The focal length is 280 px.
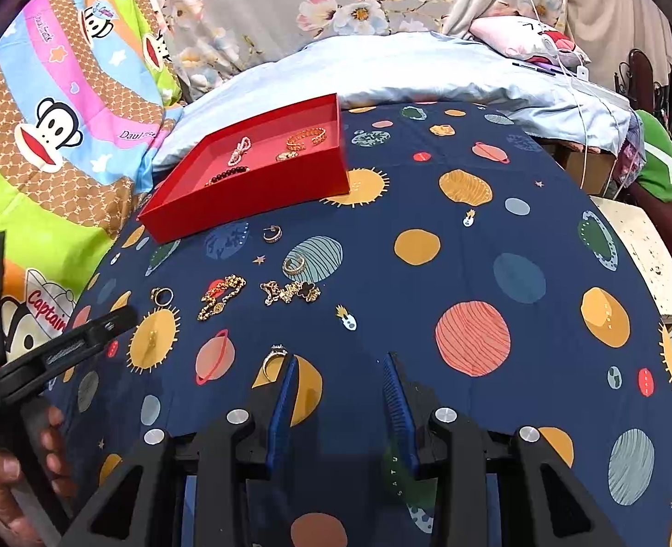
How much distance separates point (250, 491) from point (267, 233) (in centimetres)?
20.9

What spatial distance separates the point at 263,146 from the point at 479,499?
47.4 centimetres

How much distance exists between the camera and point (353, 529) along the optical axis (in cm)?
9.7

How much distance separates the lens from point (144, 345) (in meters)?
0.208

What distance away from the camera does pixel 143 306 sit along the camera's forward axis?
243mm

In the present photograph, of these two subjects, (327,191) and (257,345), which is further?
(327,191)

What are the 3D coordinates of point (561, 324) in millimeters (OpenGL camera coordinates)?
(142, -29, -136)

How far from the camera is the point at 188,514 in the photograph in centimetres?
11.0

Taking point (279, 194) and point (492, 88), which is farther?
point (492, 88)

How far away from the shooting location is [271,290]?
0.211m

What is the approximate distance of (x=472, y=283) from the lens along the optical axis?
17.3 cm

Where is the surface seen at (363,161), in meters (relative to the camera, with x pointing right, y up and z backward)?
(0.030, 0.126, -0.303)

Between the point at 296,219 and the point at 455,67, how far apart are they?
58.6 centimetres

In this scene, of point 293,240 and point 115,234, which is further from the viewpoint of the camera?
point 115,234

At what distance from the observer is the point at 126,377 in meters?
0.190

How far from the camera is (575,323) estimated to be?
0.434 feet

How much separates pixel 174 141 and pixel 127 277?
40.2cm

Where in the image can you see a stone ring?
[272,360]
